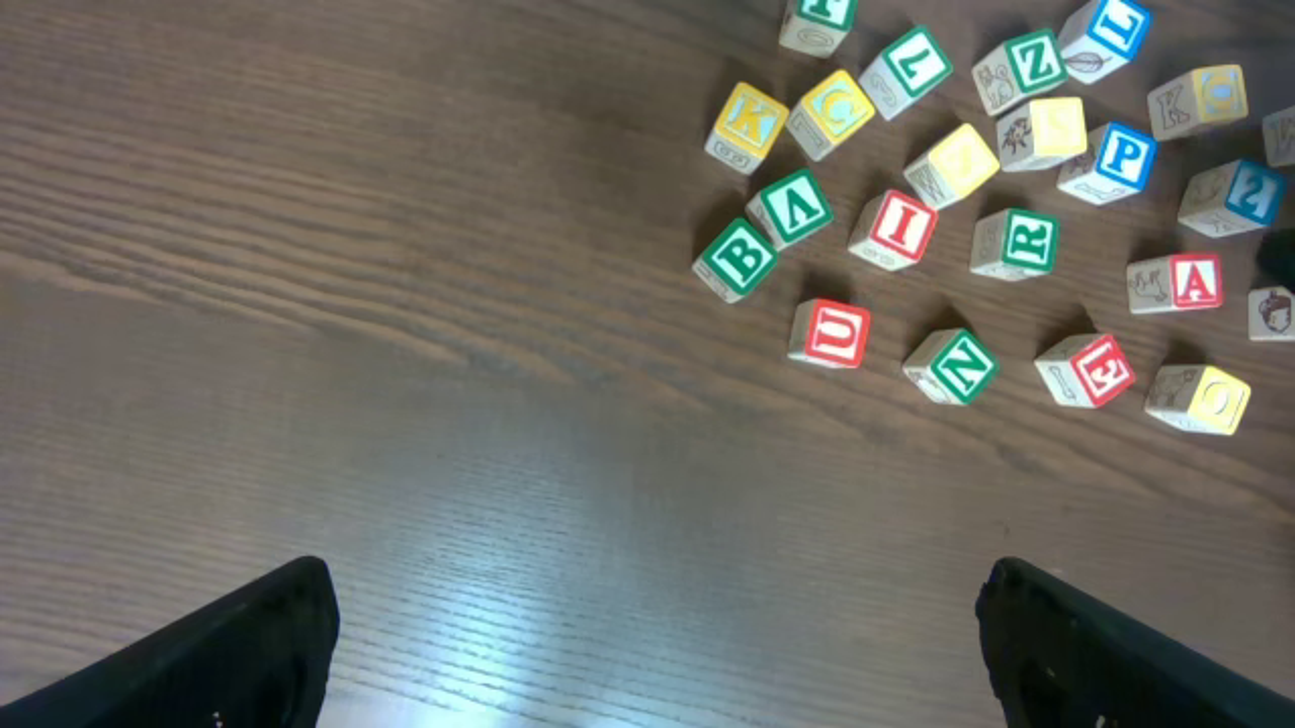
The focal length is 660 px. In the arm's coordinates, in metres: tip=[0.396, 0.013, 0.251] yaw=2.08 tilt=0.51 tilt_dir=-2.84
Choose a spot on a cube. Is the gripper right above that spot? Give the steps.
Cube: at (753, 118)
Where the gripper would land: (594, 449)
Offset right in the image ≈ 0.077 m
Offset up in the image ≈ 0.170 m
Image right, in the arm's axes = (cos(yaw), sin(yaw)) = (cos(2.08), sin(2.08)) = (-0.487, 0.873)
Image up, in the arm's axes = (-sin(yaw), cos(yaw)) = (-0.873, -0.487)
Move = offset right × image right + offset up × image up = 0.077 × (-0.487, 0.873) + 0.170 × (-0.873, -0.487) = (-0.186, -0.016) m
Goal = tip + move = (0.396, 0.013) + (-0.186, -0.016) = (0.210, -0.003) m
Distance to move = √((-0.186)² + (-0.016)²) = 0.187 m
Lined up (within 0.02 m)? 0.187 ≥ 0.02, so no
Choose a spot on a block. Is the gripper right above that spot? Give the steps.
Block: at (1198, 397)
Where the gripper would land: (594, 449)
Offset right in the image ≈ 0.324 m
Offset up in the image ≈ 0.031 m
Image right, in the arm's axes = (cos(yaw), sin(yaw)) = (cos(2.08), sin(2.08)) = (-0.487, 0.873)
Image up, in the arm's axes = (-sin(yaw), cos(yaw)) = (-0.873, -0.487)
Move = offset right × image right + offset up × image up = 0.324 × (-0.487, 0.873) + 0.031 × (-0.873, -0.487) = (-0.185, 0.268) m
Goal = tip + move = (0.396, 0.013) + (-0.185, 0.268) = (0.211, 0.281) m
Distance to move = √((-0.185)² + 0.268²) = 0.326 m
Lined up (within 0.02 m)? 0.326 ≥ 0.02, so no
